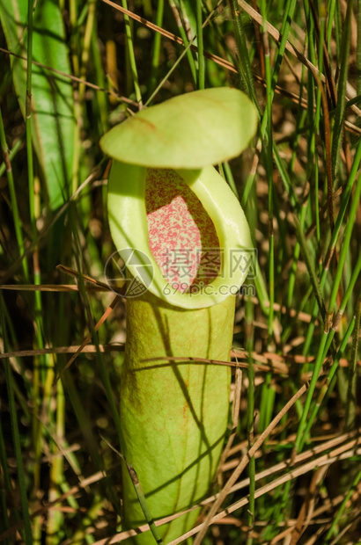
What's the depth to the green pitcher tube in centimeters? -> 20.8 cm
Camera-to-pitcher mouth opening range in centimeters? -> 23.6 cm
Where along the depth axis is point x=147, y=380, counting from the camera in centimeters? -> 22.1 cm
Distance of point x=195, y=373 from the lens in centimeters? -> 22.0 cm
Range to point x=160, y=211 in centimeters? -> 23.5 cm
What depth would a depth sensor at the camera report for point x=220, y=357 in centimeters? -> 22.5 cm
